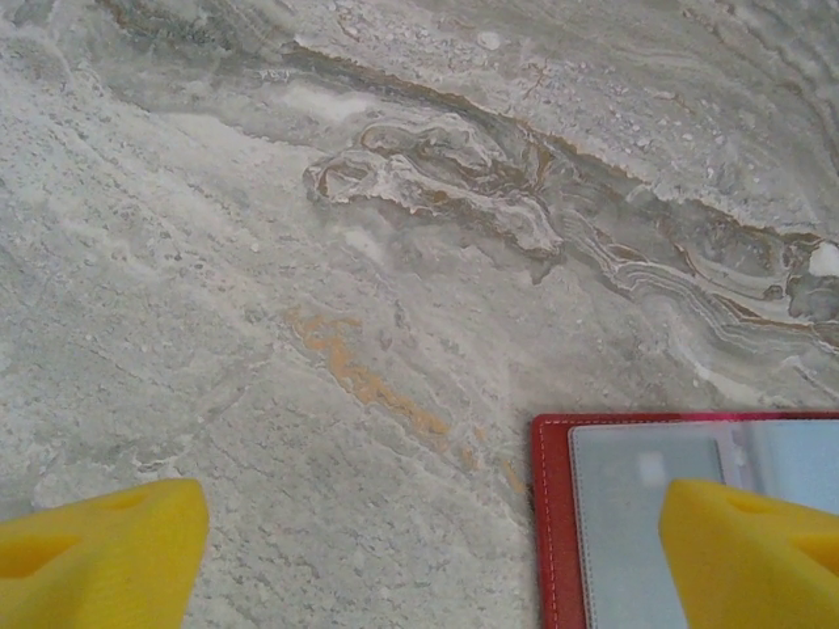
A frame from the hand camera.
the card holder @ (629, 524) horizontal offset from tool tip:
right: 7 centimeters
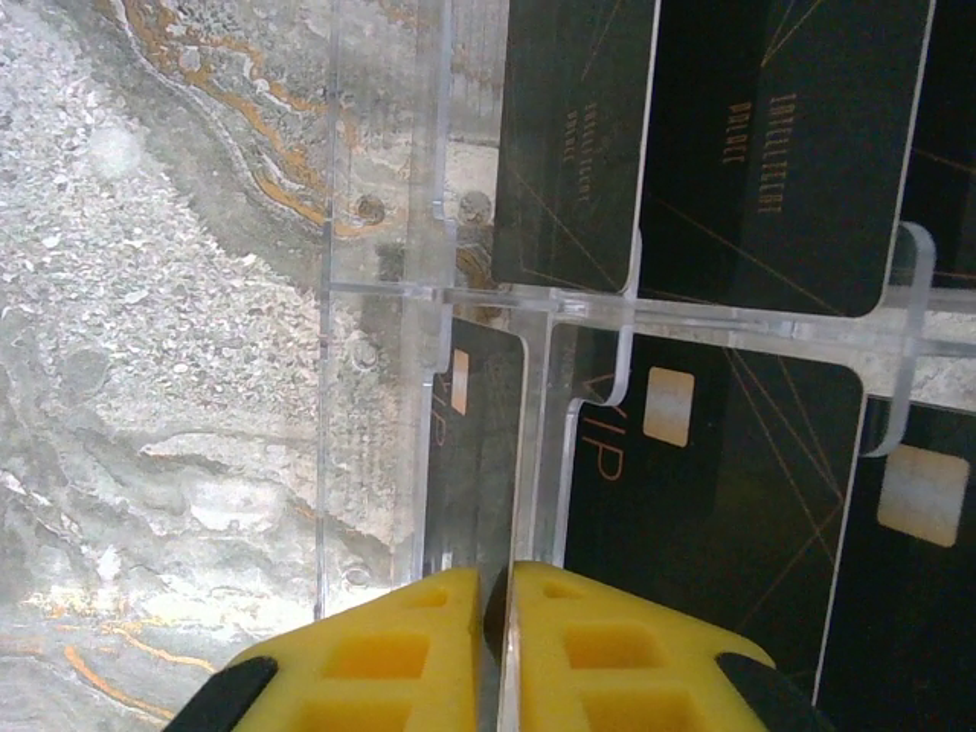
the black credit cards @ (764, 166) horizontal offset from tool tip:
right: 4 centimeters
